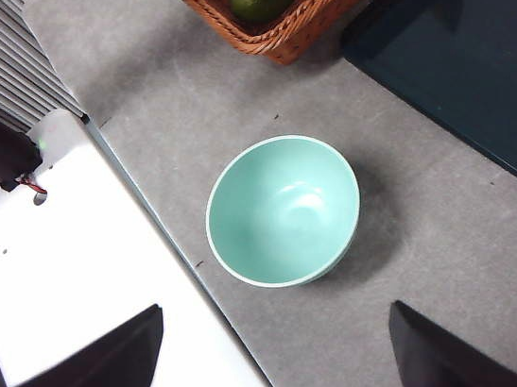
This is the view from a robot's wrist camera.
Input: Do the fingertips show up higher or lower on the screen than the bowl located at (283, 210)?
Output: The fingertips are lower in the photo.
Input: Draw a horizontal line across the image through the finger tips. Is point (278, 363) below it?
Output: Yes.
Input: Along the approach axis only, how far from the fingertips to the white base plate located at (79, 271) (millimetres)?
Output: I'd say 275 millimetres.
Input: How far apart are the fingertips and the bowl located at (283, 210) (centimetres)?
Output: 25.0 centimetres away.
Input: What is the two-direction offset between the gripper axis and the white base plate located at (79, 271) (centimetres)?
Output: The gripper should go 19.7 centimetres left and 13.7 centimetres down.
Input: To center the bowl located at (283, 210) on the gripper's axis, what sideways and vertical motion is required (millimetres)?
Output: To center the bowl located at (283, 210) on the tool axis, the gripper moves 6 millimetres right and 60 millimetres down.
